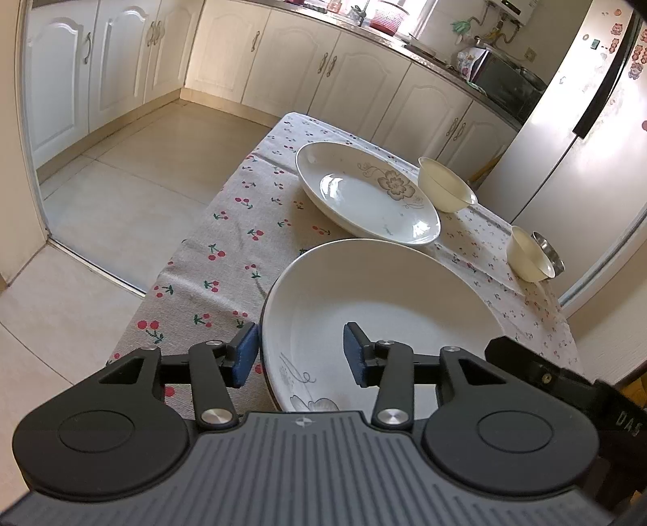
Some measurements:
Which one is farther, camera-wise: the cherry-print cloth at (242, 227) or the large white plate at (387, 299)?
cherry-print cloth
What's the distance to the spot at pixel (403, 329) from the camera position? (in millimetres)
201
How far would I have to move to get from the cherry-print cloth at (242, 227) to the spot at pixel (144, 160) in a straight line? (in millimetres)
1077
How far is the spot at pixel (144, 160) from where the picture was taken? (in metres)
1.059
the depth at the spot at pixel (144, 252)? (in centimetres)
79.6
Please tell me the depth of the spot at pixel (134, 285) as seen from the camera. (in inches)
28.3
